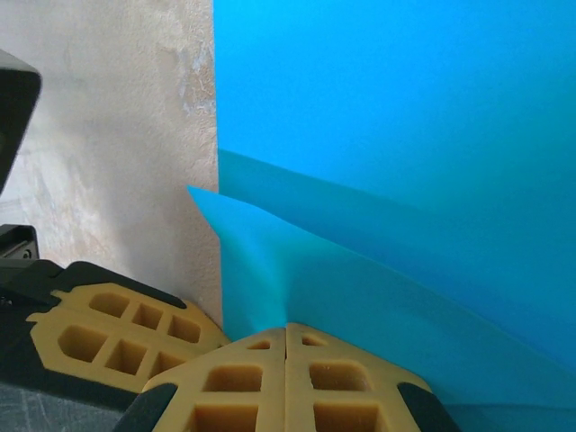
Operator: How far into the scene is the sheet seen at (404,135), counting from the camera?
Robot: From the lens, the sheet seen at (404,135) is about 5.9 cm away.
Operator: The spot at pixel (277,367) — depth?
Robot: The depth of the spot at pixel (277,367) is 6.9 cm.
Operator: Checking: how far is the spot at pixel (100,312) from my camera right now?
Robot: Looking through the camera, the spot at pixel (100,312) is about 10.1 cm away.
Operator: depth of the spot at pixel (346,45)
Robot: The scene depth at the spot at pixel (346,45) is 6.2 cm.
